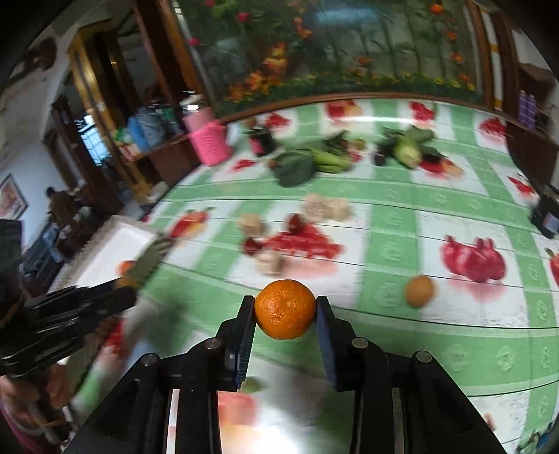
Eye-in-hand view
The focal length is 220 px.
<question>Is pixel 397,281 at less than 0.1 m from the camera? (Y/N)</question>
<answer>N.</answer>
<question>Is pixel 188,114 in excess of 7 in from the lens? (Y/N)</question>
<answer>Y.</answer>
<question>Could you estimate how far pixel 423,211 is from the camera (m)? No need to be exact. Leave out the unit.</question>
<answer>0.22</answer>
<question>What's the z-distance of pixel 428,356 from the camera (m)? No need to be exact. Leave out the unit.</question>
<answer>0.06</answer>
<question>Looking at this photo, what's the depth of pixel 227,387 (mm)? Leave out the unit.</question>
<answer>65</answer>
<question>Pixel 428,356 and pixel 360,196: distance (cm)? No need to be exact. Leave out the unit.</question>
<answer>23</answer>
